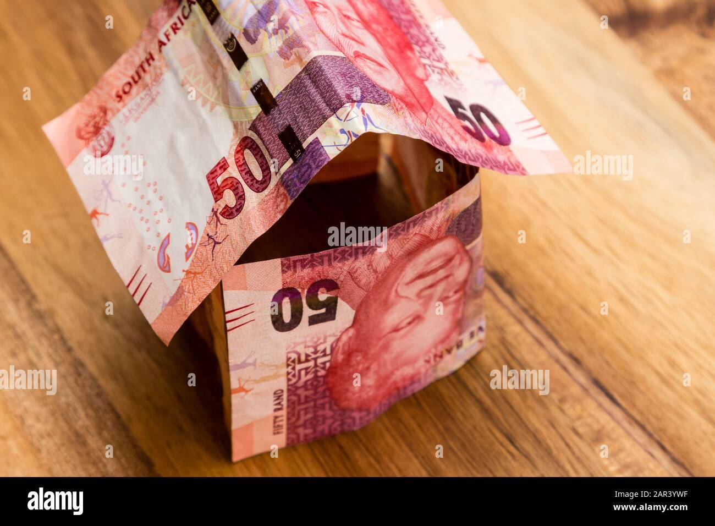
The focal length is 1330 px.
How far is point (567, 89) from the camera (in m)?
0.528
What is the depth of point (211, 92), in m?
0.396
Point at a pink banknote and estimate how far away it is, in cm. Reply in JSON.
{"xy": [355, 319], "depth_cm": 40.8}
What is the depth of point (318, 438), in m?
0.436
